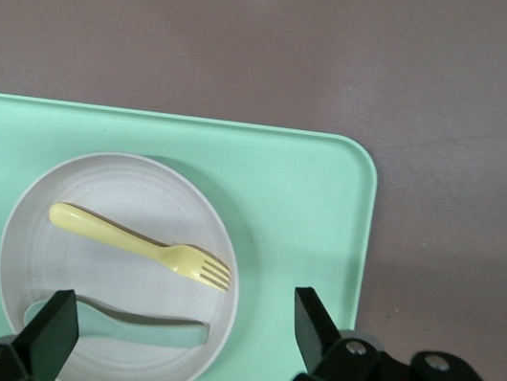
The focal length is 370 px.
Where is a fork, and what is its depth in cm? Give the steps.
Location: (186, 259)
Edges: (51, 207), (229, 277)
Apparent span = √((229 − 51)² + (277 − 207)²) = 191 px
Physical span ≈ 15.6 cm
Depth = focal length × physical span / apparent span = 370 × 15.6 / 191 = 30.2 cm
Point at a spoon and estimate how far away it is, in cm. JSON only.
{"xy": [100, 322], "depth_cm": 31.3}
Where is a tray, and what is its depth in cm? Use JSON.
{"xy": [290, 191], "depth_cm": 29.1}
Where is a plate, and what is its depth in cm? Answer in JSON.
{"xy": [133, 190], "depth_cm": 30.8}
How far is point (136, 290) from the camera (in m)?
0.310
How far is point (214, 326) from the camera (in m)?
0.301
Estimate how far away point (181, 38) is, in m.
0.305
